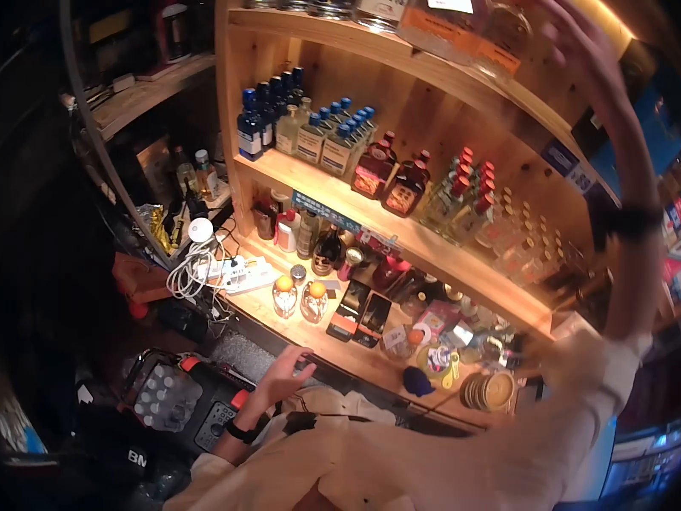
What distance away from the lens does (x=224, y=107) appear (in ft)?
1.503

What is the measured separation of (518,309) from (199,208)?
38.96 inches

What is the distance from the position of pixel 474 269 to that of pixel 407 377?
421mm

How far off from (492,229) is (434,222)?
0.171m

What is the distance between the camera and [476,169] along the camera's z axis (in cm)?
56.8

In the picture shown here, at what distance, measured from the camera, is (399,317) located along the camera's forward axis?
2.844 ft

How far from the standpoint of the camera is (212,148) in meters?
0.826

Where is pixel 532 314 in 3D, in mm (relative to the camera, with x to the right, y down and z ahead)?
(502, 155, 534)

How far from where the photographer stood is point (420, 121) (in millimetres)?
568

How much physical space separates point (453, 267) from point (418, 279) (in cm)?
21.1

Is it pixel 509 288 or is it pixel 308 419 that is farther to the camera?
pixel 509 288

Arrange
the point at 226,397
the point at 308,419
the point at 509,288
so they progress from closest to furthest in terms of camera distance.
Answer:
the point at 308,419 < the point at 509,288 < the point at 226,397

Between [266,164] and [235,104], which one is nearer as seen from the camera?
[235,104]

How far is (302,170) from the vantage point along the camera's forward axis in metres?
0.600

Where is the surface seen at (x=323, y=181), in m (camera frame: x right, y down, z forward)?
(-0.040, -0.177, 0.603)

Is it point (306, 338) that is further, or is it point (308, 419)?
point (306, 338)

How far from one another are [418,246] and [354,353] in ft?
1.410

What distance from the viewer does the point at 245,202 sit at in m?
0.778

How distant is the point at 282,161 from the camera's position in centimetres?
60.5

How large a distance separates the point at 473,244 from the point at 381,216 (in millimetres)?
264

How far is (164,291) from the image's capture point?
0.988m

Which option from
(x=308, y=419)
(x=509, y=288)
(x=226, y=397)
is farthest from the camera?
(x=226, y=397)

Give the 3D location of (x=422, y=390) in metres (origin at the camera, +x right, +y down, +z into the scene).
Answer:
(0.267, 0.443, 0.741)
